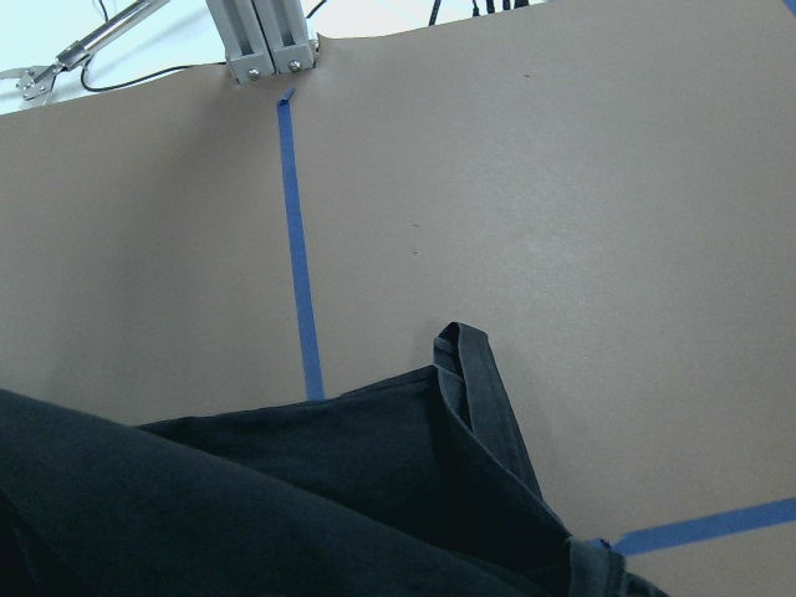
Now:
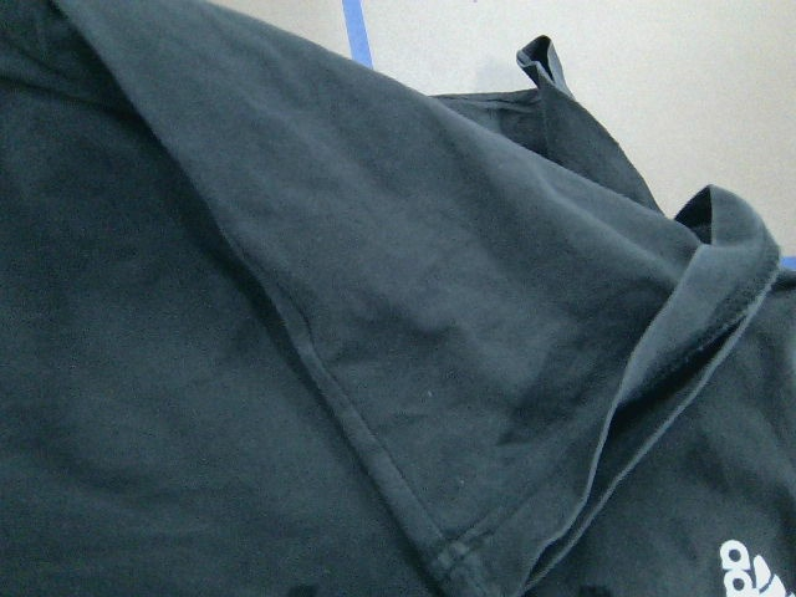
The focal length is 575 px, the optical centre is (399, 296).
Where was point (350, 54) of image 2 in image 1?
[300, 346]
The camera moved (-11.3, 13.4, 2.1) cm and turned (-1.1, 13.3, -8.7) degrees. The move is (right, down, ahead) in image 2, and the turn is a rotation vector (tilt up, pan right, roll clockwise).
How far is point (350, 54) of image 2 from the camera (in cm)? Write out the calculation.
Same point in image 1: (300, 346)
Lens distortion: small
Without the rotation = (300, 346) rotated by (1.1, -13.3, 8.7) degrees = (149, 311)
Parallax in y = 311 - 54 = 257 px
Pixels from centre = 311 - 296 = 15 px
Depth = (focal length * move down - pixels from centre * move ahead) / parallax = (575 * 13.4 - 15 * 2.1) / 257 = (7705 - 31.5) / 257 = 7673.5 / 257 = 29.9 cm
